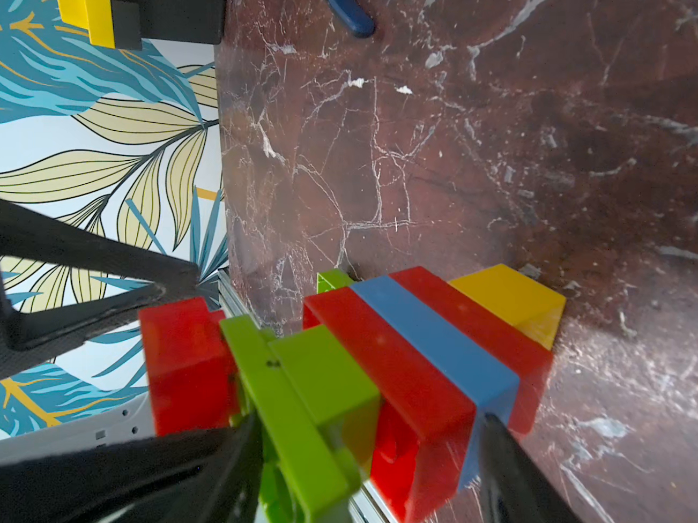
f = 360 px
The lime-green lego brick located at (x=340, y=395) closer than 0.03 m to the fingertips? Yep
